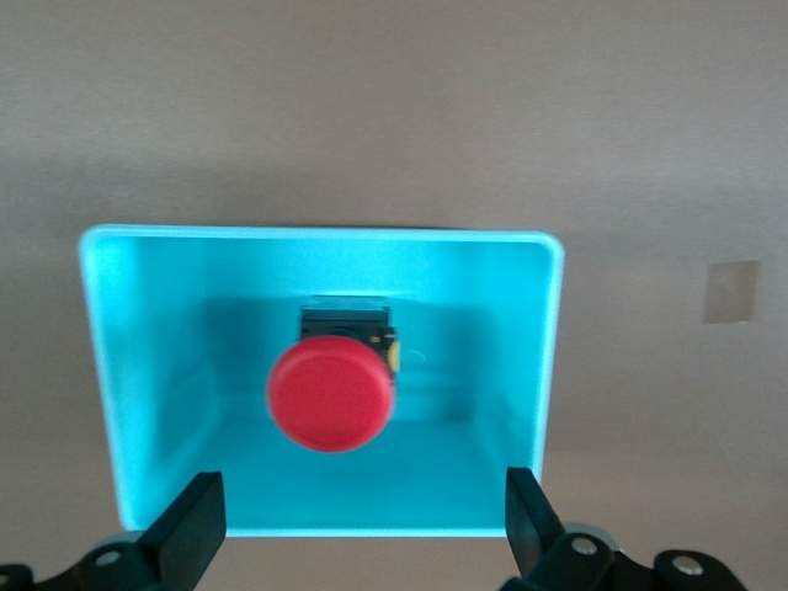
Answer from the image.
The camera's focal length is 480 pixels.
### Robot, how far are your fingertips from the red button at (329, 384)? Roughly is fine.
4 cm.

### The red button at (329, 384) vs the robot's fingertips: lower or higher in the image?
Higher.

